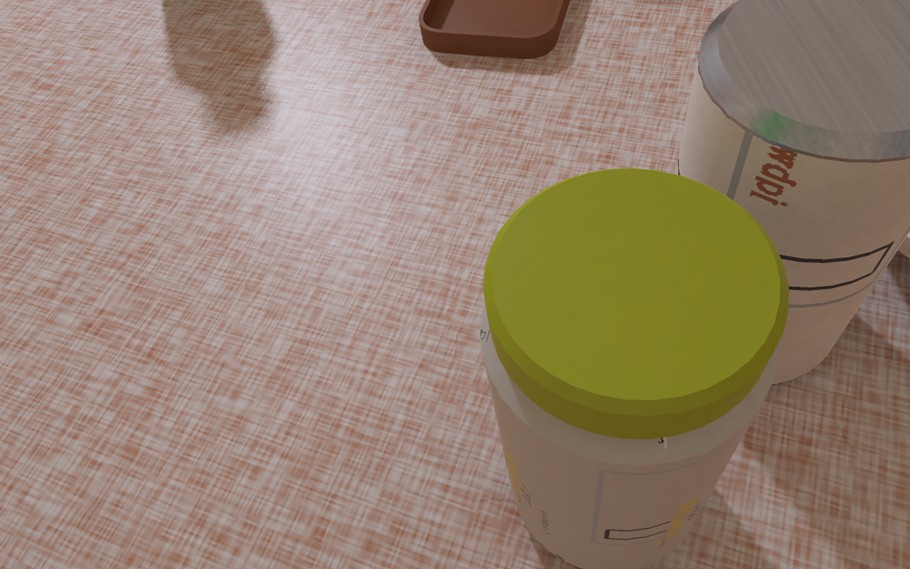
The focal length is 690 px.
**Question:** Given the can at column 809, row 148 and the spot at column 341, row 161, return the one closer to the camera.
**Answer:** The can at column 809, row 148.

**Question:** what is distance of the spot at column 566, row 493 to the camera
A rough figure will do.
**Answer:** 16 centimeters.

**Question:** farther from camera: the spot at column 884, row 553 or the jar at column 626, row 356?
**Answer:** The spot at column 884, row 553.

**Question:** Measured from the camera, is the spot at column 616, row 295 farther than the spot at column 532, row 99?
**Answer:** No.

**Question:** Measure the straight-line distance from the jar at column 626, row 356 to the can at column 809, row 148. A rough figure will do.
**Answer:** 7 centimeters.

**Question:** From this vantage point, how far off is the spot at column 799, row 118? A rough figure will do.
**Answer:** 15 centimeters.

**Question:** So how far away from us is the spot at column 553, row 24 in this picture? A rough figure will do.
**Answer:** 35 centimeters.

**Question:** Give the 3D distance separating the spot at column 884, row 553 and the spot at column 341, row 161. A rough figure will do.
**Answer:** 27 centimeters.

